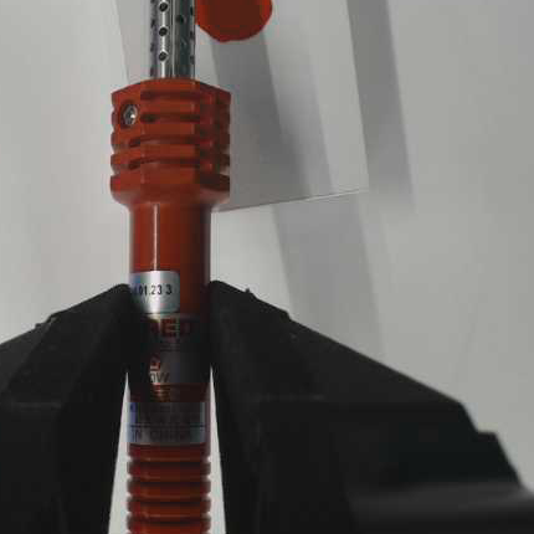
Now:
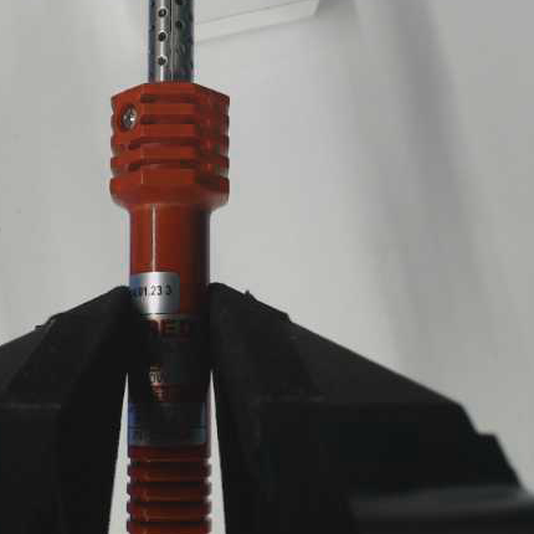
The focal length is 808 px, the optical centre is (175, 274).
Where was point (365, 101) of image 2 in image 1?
[412, 296]
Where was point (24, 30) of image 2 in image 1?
out of view
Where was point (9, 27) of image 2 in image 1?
out of view
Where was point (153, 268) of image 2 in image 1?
moved
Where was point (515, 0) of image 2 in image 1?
out of view
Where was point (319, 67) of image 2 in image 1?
[359, 251]
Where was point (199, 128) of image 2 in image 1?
moved
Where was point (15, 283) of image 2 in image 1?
out of view
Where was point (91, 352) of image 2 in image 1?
on the gripper
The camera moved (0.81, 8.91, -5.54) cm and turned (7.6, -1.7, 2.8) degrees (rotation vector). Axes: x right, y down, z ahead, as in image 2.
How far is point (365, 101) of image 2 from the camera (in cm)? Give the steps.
Match in image 1: (412, 296)
Lens distortion: small
Without the rotation = (412, 296) rotated by (-7.6, 1.7, -2.8) degrees = (445, 392)
Disparity in y = 392 - 101 = 291 px
Pixels from centre = 392 - 274 = 118 px
Depth = (focal length · move down - pixels from centre · move ahead) / disparity = (808 · 8.91 - 118 · (-5.54)) / 291 = (7199.28 - (-653.72)) / 291 = 7853 / 291 = 27.0 cm
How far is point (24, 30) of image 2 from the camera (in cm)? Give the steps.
Match in image 1: out of view, so can't triangulate
Depth ≈ 27.5 cm
